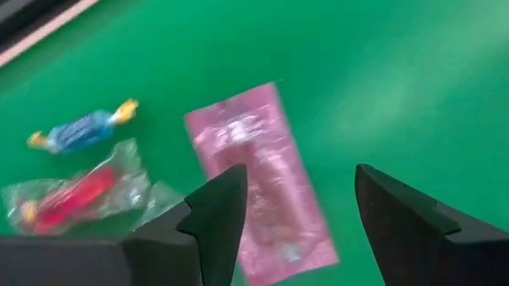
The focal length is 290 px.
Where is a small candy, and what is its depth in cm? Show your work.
Pixel: (77, 135)
Edge pixels: (37, 148), (134, 113)
Size in the image = √((134 - 37)² + (148 - 113)²) = 103 px
Real size ≈ 6.0 cm
Depth = focal length · real size / size in the image = 290 · 6.0 / 103 = 16.9 cm
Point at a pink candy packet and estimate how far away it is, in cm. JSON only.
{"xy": [238, 127], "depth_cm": 16.6}
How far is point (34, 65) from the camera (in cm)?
16.5
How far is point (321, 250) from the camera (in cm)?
17.2
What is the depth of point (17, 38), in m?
0.163
